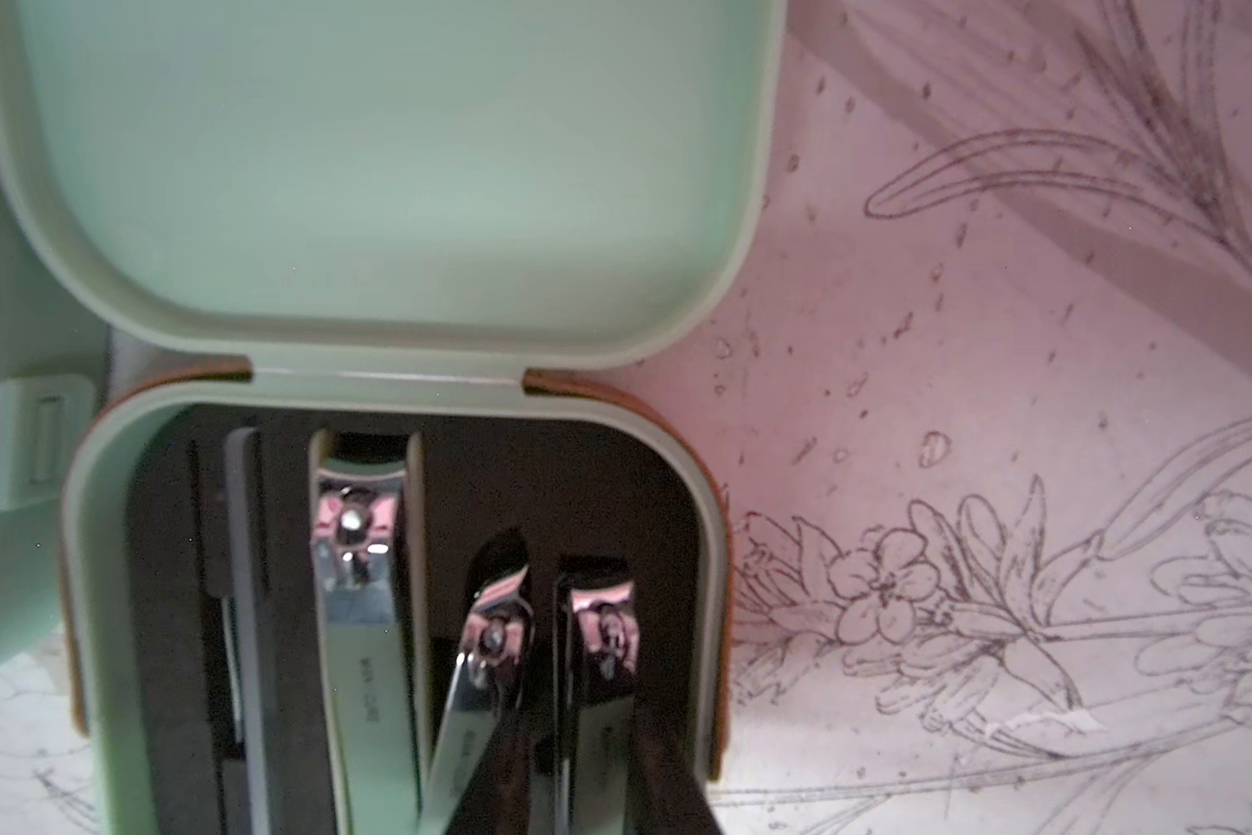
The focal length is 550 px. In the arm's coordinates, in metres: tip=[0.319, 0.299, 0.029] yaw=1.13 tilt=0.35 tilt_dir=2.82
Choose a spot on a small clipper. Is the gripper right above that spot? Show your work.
Small clipper: pixel (596, 620)
Going straight down, the gripper lands at: (586, 737)
Error right in the picture ≈ 0.001 m
Error up in the picture ≈ 0.021 m
Picture right, in the arm's axes = (cos(yaw), sin(yaw)) = (cos(1.13), sin(1.13)) = (0.427, 0.904)
Picture up, in the arm's axes = (-sin(yaw), cos(yaw)) = (-0.904, 0.427)
Move = error right × picture right + error up × picture up = 0.001 × (0.427, 0.904) + 0.021 × (-0.904, 0.427) = (-0.019, 0.010) m
New position = tip + move = (0.319, 0.299) + (-0.019, 0.010) = (0.300, 0.309) m
Length of the move = √((-0.019)² + 0.010²) = 0.021 m
Lined up (within 0.02 m)? 0.021 ≥ 0.02, so no
